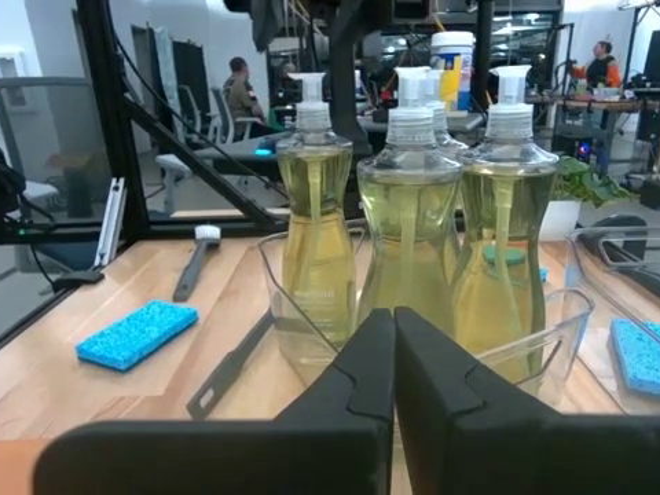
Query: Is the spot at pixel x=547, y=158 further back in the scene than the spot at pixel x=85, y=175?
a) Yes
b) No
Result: b) No
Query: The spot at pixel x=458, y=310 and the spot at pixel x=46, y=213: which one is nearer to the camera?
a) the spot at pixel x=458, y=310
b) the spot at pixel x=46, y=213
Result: a) the spot at pixel x=458, y=310
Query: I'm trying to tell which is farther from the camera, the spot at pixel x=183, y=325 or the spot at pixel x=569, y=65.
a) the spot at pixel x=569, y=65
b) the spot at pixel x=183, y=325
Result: a) the spot at pixel x=569, y=65
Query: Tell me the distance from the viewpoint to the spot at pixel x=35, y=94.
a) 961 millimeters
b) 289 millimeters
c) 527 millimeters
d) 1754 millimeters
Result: d) 1754 millimeters
